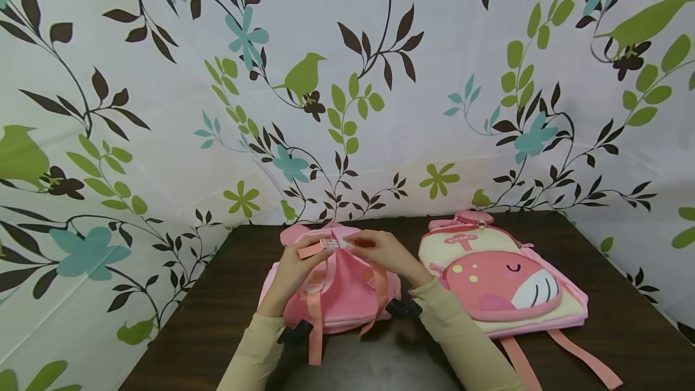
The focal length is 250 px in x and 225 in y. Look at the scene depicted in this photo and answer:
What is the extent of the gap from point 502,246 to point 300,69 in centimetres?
59.2

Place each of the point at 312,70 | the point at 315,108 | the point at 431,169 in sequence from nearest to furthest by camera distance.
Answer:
the point at 312,70 < the point at 315,108 < the point at 431,169

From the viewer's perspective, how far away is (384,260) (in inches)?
16.89

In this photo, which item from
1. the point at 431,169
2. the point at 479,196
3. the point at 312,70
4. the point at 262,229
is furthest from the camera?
the point at 262,229

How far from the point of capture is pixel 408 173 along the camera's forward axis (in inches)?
24.07

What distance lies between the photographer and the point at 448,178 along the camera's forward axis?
63.6 cm

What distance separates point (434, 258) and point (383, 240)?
0.190 m

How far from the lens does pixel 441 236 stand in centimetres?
62.9

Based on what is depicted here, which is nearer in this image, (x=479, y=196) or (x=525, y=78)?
(x=525, y=78)

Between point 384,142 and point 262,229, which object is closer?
point 384,142

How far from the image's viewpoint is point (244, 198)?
0.702 m

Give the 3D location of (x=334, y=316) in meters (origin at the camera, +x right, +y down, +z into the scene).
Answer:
(-0.031, 0.259, 0.478)

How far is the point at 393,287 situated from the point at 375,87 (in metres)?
0.440

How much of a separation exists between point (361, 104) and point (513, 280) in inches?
18.72

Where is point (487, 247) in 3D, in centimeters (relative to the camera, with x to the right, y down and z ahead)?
(31.7, 13.3, 57.5)

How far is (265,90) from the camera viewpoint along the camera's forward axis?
48.7 cm

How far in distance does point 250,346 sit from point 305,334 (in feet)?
0.317

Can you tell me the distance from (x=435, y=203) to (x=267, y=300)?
1.672 ft

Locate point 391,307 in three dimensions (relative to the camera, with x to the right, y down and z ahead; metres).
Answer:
(0.068, 0.206, 0.415)

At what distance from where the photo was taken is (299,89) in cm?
47.2

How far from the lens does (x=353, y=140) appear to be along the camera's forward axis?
54.1 centimetres

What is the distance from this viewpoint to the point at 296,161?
23.98 inches
